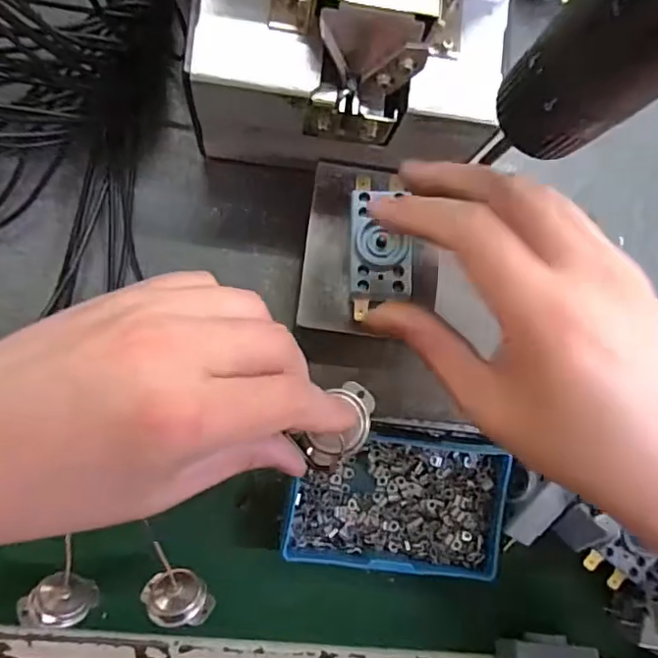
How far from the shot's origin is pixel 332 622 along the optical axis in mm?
326

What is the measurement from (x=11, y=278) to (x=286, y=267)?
13.4 centimetres

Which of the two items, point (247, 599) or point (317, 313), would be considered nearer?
point (317, 313)

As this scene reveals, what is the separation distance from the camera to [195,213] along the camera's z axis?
29.1 centimetres

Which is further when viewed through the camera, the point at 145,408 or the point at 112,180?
the point at 112,180

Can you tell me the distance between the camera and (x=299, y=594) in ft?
1.057

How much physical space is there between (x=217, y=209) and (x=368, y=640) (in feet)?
0.840

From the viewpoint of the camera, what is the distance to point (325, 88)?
0.221 m

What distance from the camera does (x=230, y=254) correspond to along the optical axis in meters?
0.287

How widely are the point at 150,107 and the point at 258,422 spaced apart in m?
0.185

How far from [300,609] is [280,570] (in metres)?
0.026

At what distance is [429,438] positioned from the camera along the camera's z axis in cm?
31.5

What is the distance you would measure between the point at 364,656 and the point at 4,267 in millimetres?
276

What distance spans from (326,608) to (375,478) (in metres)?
0.082

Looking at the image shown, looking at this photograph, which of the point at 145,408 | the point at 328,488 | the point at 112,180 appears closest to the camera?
the point at 145,408

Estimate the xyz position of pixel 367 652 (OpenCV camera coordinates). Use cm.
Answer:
(2.1, 17.7, 31.1)

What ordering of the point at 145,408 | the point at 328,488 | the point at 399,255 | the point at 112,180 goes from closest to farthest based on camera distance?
1. the point at 145,408
2. the point at 399,255
3. the point at 112,180
4. the point at 328,488

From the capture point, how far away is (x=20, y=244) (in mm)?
277

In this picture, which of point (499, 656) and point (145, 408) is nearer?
point (145, 408)

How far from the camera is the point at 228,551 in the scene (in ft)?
1.010

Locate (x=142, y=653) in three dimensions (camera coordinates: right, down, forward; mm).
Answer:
(-97, 169, 296)

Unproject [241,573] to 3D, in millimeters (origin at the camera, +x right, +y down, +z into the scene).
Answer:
(-48, 134, 311)

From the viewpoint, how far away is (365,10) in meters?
0.202
